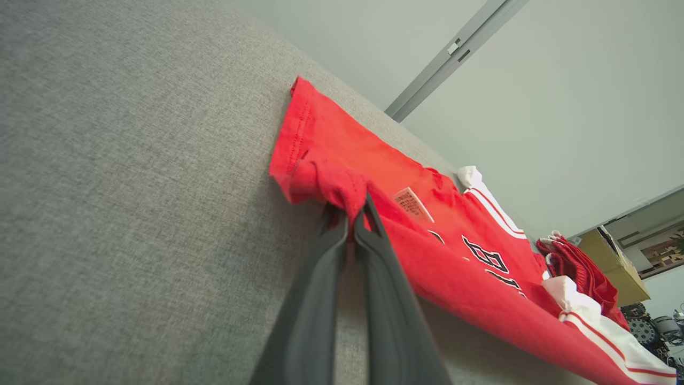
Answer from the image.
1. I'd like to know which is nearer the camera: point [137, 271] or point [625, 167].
Point [137, 271].
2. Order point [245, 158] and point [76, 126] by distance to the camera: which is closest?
Point [76, 126].
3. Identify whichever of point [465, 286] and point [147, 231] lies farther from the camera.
Point [465, 286].
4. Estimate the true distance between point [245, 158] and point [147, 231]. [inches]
Roughly 3 inches.
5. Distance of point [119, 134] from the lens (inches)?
Roughly 5 inches.
